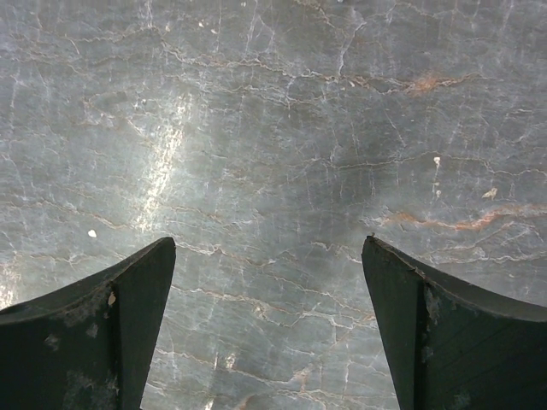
Pixel (510,372) lies at roughly 6.1 centimeters from the camera.
The range from the camera to pixel (149,161) is 27.0 centimeters.
Pixel (484,104) is at a depth of 23.8 centimeters.
Of pixel (36,203) and pixel (354,88), the one in front from the camera's view is pixel (354,88).
Pixel (465,142) appears at a camera distance of 24.4 centimeters.
Pixel (51,90) sits 26.6 centimeters from the camera.
